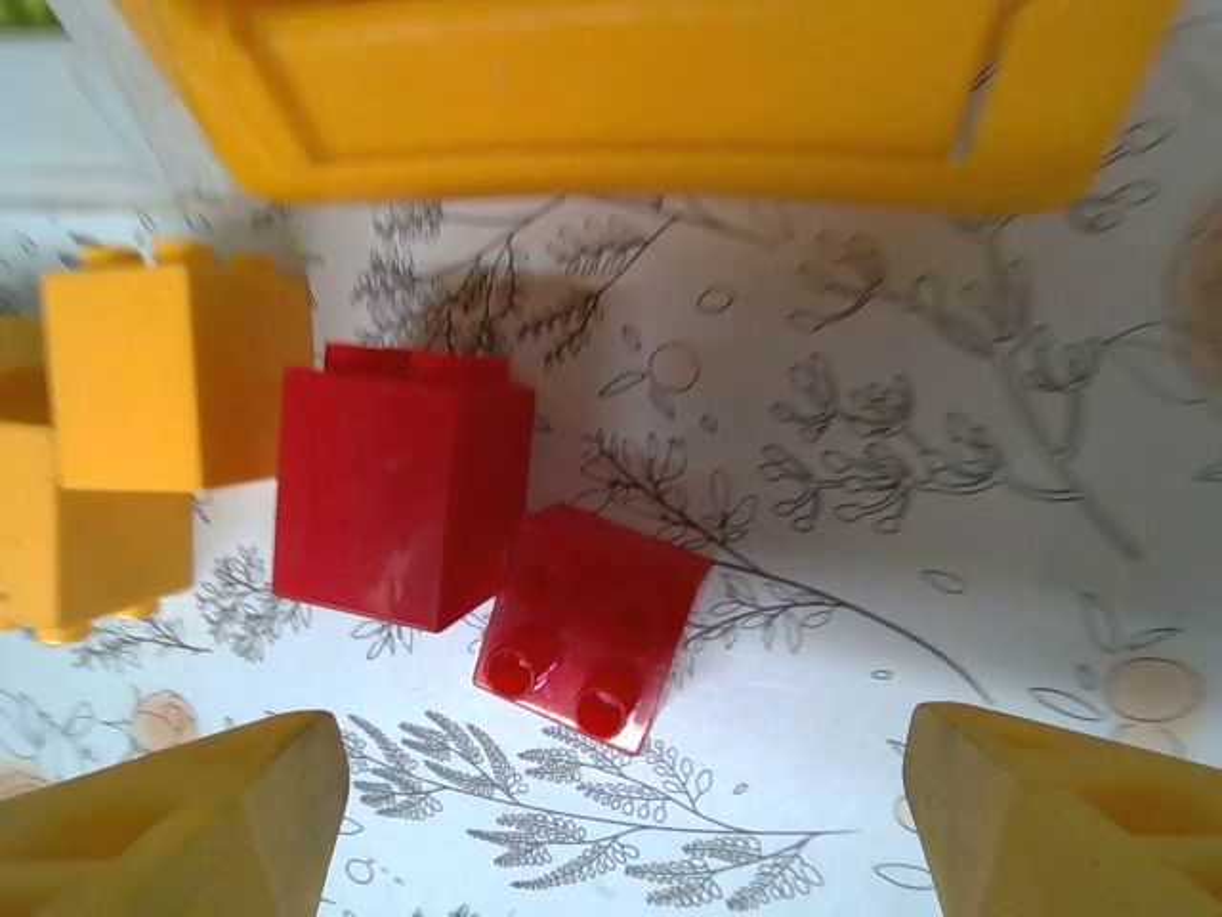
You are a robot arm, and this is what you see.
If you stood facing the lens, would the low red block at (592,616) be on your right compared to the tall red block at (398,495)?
no
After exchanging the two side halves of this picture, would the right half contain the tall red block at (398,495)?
yes
